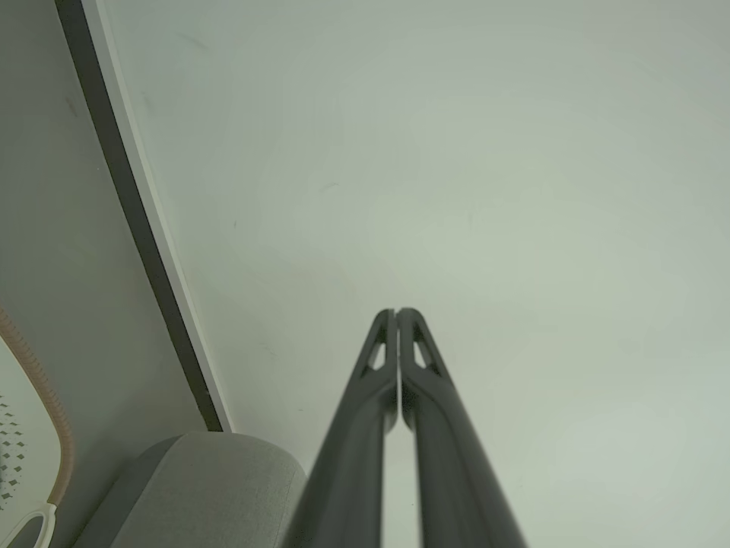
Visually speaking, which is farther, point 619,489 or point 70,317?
point 619,489

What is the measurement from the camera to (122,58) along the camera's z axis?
22.47 inches

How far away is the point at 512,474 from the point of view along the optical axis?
3.086 feet

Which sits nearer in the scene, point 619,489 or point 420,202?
point 420,202

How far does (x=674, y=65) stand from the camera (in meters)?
0.488

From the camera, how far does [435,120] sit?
22.23 inches

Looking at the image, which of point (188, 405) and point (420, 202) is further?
point (188, 405)

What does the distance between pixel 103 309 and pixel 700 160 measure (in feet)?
3.276

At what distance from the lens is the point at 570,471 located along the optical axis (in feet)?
2.995

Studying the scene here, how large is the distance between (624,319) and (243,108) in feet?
2.550

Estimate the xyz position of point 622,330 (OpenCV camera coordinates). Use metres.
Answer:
(0.514, 0.112, 0.697)

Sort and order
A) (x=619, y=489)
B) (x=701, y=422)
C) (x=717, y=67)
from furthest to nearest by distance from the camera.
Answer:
(x=619, y=489) > (x=701, y=422) > (x=717, y=67)

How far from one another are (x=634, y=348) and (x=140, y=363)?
38.81 inches

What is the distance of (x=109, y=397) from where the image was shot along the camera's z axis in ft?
2.135

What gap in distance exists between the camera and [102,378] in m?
0.635

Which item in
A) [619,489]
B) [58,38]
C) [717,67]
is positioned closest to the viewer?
[717,67]

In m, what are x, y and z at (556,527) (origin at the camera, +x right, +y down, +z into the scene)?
(0.584, 0.776, 1.047)

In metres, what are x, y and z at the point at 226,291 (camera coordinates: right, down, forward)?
(-0.273, 0.035, 0.755)

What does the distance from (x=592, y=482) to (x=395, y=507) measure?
54.9 centimetres

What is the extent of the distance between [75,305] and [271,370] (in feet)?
1.271

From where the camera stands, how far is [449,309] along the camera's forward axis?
0.721m

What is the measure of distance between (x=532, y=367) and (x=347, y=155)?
57.2 cm

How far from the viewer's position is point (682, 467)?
33.82 inches
